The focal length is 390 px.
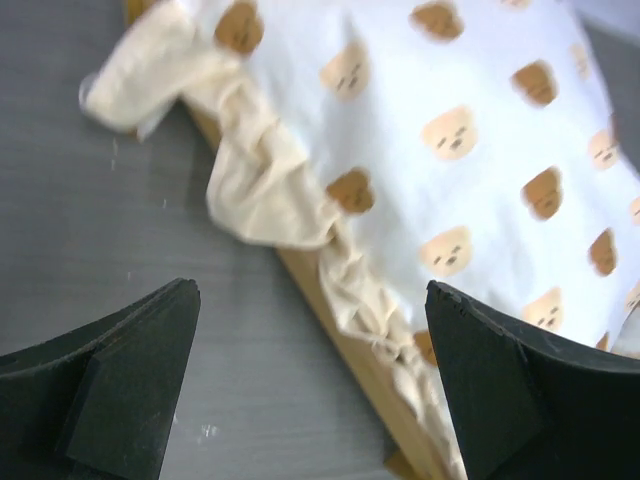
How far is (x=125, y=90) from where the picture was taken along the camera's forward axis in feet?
0.873

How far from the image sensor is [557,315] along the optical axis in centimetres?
27.5

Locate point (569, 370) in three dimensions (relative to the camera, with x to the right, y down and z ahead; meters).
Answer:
(0.043, 0.022, 0.067)

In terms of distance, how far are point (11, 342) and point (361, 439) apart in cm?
32.9

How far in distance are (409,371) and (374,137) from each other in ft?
0.587

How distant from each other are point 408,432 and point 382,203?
19.7 centimetres

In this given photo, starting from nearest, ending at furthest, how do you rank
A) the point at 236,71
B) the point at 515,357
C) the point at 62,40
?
the point at 515,357 < the point at 236,71 < the point at 62,40

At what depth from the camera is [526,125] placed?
0.890 ft

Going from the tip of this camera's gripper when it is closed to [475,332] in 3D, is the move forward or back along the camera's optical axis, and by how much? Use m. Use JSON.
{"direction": "back", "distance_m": 0.044}

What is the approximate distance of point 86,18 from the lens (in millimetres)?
360

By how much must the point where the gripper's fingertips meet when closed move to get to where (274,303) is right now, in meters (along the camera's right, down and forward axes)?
(-0.043, 0.043, 0.241)

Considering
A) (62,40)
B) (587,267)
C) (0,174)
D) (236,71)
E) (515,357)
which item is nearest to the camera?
(515,357)

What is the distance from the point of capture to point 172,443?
0.341 meters

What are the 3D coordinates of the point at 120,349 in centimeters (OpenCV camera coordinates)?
(-4.6, 2.5, 9.0)

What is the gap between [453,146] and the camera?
258mm

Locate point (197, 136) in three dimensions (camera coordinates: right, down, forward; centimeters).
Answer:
(-12.1, -10.4, 38.4)

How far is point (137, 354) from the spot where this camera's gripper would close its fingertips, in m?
0.067

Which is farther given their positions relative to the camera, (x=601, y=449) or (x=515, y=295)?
(x=515, y=295)

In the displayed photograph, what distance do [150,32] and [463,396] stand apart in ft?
0.914

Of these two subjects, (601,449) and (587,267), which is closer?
(601,449)

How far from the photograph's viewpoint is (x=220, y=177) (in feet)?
0.907

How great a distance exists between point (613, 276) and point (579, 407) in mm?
307

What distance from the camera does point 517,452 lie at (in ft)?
0.275

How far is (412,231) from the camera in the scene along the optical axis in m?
0.266

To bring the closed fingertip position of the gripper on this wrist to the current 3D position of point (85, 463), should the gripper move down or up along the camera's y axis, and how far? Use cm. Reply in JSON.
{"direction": "down", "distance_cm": 2.6}

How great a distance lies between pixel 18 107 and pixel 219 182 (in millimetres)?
207

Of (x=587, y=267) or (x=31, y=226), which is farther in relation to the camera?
(x=31, y=226)
